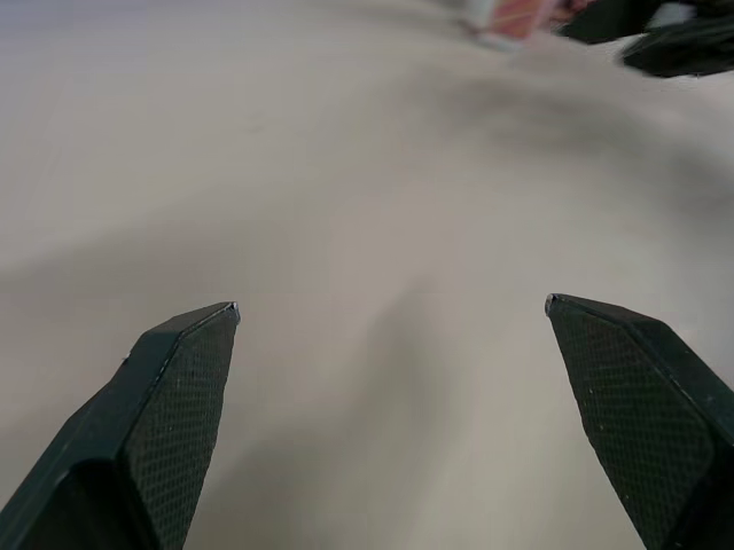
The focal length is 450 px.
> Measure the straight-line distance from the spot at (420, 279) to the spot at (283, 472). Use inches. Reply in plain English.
Going straight from the spot at (420, 279) to the spot at (283, 472) covers 3.7 inches.
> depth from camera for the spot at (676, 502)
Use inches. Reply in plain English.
The spot at (676, 502) appears at a camera distance of 2.4 inches.
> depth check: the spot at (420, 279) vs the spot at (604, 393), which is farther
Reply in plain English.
Depth comparison of the spot at (420, 279) and the spot at (604, 393): the farther is the spot at (420, 279).
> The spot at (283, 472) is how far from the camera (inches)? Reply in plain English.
In camera coordinates, the spot at (283, 472) has a depth of 4.1 inches.
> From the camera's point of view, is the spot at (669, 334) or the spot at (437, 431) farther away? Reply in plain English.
Comparing the spot at (669, 334) and the spot at (437, 431), the more distant object is the spot at (437, 431).
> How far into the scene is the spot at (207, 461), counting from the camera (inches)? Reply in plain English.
The spot at (207, 461) lies at roughly 3.1 inches from the camera.
